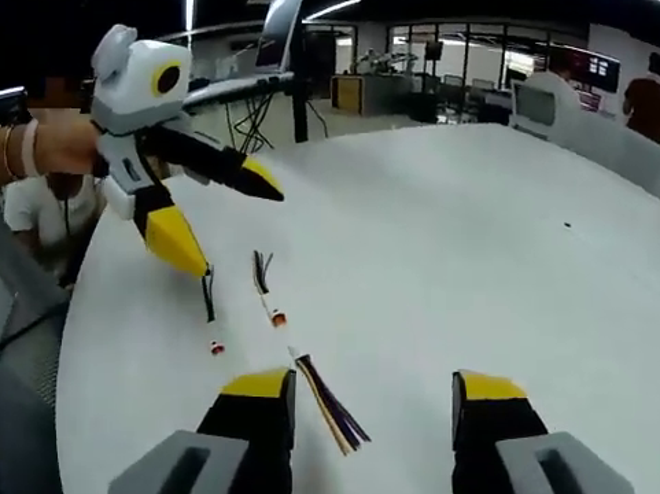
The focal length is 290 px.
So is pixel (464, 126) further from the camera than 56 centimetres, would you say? yes
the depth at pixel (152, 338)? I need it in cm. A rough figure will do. 19 centimetres
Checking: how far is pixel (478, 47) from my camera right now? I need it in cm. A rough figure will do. 371 centimetres
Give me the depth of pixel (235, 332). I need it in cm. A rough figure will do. 20 centimetres
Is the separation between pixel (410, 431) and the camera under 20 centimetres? yes
